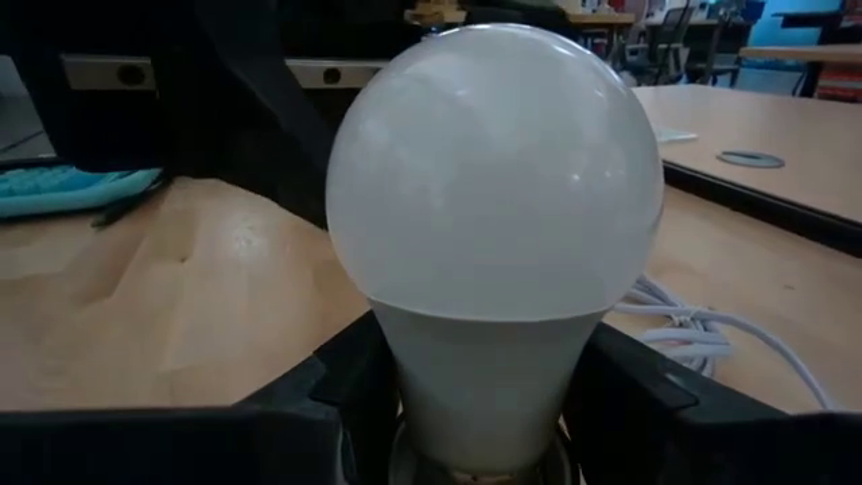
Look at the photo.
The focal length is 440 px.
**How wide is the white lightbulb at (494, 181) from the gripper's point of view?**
5.2 centimeters.

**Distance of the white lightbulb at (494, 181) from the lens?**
6.4 centimeters.

